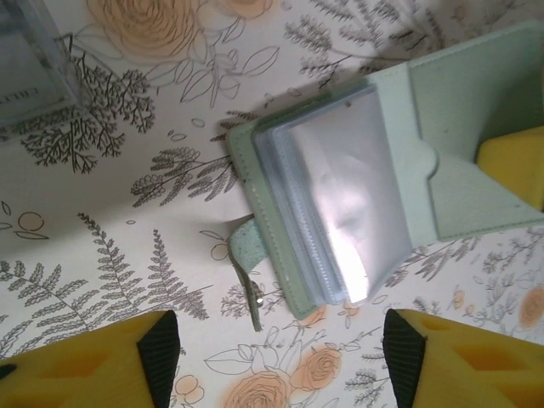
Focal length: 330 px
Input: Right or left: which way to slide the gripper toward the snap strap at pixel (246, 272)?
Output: That's left.
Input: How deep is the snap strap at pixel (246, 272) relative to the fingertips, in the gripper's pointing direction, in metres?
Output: Approx. 0.058 metres.
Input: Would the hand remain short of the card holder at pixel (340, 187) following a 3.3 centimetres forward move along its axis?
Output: Yep.
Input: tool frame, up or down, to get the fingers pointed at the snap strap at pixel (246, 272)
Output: To aim directly at the snap strap at pixel (246, 272), the end effector must shift, in its own frame, down.
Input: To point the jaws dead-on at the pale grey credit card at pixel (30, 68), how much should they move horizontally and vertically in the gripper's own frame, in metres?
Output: Move 0.083 metres to the left and 0.065 metres up.
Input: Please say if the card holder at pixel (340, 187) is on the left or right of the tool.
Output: Confirmed: right.
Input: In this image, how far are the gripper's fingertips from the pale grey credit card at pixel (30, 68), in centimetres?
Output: 11.5 centimetres in a straight line.
